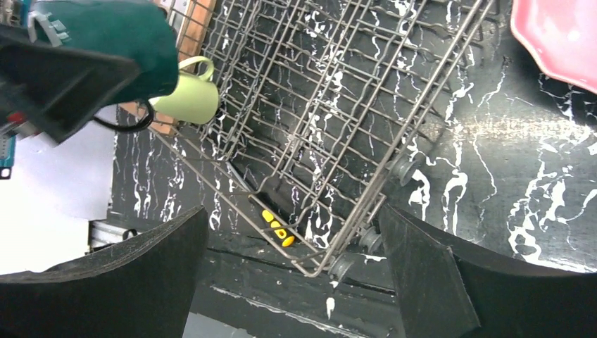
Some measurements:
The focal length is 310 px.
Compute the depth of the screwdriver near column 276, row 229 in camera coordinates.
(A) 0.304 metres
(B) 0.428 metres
(B) 0.428 metres
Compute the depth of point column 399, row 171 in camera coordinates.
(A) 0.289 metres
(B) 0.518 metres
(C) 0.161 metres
(A) 0.289 metres
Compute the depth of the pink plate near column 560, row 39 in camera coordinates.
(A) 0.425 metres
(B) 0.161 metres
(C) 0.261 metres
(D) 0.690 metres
(C) 0.261 metres
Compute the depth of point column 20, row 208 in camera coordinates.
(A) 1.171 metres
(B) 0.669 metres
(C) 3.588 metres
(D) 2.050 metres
(B) 0.669 metres
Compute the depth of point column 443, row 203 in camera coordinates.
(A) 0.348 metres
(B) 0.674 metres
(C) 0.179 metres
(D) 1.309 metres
(A) 0.348 metres
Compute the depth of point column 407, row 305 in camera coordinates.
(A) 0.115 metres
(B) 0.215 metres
(A) 0.115 metres
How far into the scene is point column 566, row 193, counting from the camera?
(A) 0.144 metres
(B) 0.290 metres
(B) 0.290 metres
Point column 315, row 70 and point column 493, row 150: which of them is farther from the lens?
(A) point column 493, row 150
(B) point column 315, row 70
(B) point column 315, row 70
